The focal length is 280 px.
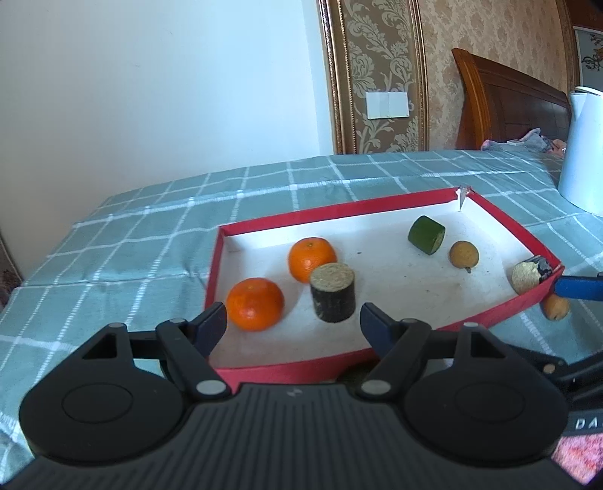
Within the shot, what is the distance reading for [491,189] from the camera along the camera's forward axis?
0.405 m

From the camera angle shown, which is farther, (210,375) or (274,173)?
(274,173)

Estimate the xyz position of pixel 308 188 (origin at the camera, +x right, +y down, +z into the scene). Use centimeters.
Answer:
(2.4, -8.4, 46.7)

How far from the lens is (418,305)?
0.215 m

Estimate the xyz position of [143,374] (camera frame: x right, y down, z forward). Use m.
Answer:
(-0.039, 0.035, 0.059)

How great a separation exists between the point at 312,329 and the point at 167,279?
173mm

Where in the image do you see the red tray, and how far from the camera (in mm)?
(286, 368), 149 mm

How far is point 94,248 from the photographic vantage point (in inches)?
14.57

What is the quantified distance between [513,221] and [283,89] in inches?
29.14

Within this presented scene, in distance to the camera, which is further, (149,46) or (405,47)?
(405,47)

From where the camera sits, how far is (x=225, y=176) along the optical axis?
1.900ft

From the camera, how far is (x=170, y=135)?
72.7 cm

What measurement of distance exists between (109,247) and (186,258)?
164mm

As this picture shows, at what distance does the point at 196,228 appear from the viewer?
38.7 cm

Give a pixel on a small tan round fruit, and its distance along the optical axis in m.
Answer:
[464,254], 0.233 m

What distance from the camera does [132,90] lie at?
0.626 meters

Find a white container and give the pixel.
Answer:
(582, 151)

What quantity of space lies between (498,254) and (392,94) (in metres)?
0.747

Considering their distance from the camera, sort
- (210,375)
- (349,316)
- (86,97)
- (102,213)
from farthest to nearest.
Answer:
(86,97) > (102,213) > (349,316) > (210,375)

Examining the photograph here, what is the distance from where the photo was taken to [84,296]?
0.265 m
